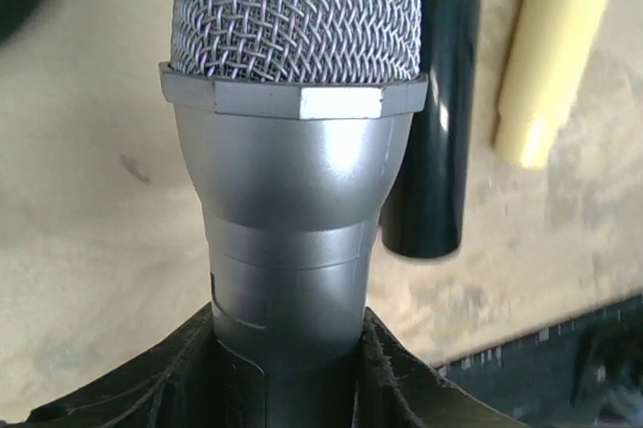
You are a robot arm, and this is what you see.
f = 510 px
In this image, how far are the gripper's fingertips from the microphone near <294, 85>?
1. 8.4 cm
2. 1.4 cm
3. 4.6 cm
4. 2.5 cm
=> 1.
